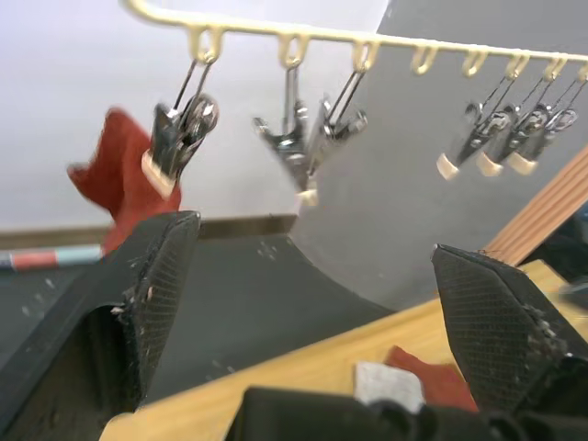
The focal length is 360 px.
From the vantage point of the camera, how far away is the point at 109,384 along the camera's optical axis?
0.066 m

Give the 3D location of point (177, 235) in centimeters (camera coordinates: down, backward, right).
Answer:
(0.3, -8.3, -2.7)

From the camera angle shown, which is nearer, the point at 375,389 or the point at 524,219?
the point at 375,389

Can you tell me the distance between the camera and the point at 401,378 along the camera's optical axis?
0.340m

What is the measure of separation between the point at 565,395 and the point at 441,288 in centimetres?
4.2

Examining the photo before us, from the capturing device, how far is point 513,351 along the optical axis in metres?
0.071

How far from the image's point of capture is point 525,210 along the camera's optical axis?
49.3cm

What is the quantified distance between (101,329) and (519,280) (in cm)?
8.5

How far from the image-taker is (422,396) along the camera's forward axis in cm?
33.1

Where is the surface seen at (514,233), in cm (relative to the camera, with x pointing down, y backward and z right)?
(1.8, -50.9, 31.9)

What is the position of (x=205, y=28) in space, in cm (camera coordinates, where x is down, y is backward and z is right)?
(-7.3, -13.4, -3.3)

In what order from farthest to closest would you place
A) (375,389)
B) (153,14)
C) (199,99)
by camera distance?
(375,389) > (199,99) > (153,14)

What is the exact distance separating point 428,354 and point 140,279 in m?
0.371

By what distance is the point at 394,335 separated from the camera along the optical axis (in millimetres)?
381

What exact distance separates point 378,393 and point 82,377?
31.6 centimetres

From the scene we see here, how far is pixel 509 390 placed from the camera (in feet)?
0.231

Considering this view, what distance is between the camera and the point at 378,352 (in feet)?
1.194

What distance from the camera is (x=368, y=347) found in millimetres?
366

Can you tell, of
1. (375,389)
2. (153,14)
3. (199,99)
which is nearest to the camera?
(153,14)

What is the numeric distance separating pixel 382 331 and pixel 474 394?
31.7 centimetres

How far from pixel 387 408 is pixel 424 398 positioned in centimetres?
32.9

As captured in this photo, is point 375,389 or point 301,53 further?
point 375,389
